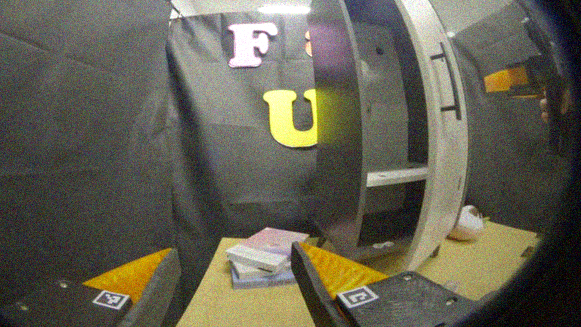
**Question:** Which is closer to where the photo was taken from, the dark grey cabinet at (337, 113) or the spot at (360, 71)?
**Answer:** the spot at (360, 71)

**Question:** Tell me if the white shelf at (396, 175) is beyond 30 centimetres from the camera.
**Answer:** yep

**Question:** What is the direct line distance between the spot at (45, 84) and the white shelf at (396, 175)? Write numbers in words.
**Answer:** ninety-nine centimetres

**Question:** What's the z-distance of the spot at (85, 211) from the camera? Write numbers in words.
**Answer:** forty-seven centimetres

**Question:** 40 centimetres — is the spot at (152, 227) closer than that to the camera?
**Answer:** nope

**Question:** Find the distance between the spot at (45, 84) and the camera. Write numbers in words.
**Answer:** twenty-nine centimetres

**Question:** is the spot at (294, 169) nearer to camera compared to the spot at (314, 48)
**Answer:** nope

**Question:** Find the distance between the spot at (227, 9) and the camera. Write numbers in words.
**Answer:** two hundred sixty-five centimetres

